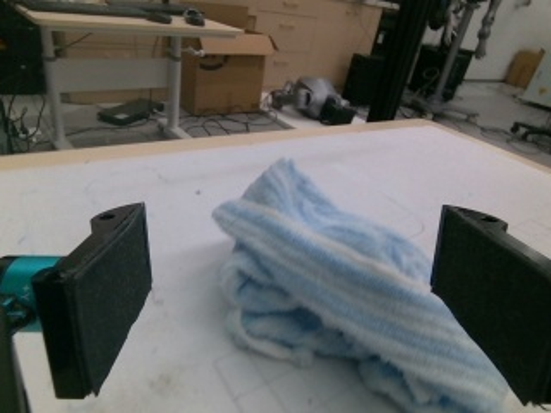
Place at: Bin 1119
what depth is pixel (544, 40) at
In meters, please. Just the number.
4.32
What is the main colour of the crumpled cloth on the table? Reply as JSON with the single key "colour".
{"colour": "light blue"}
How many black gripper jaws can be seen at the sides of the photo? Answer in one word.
Two
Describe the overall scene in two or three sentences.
A crumpled, striped, fluffy cloth lies on a white tabletop between the two dark jaws of a gripper. Behind the table is a cluttered room with a cardboard box, a desk, cables on the floor and various pieces of equipment.
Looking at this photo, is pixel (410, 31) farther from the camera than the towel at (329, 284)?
yes
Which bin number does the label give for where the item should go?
The label says the item should go in bin 1119.
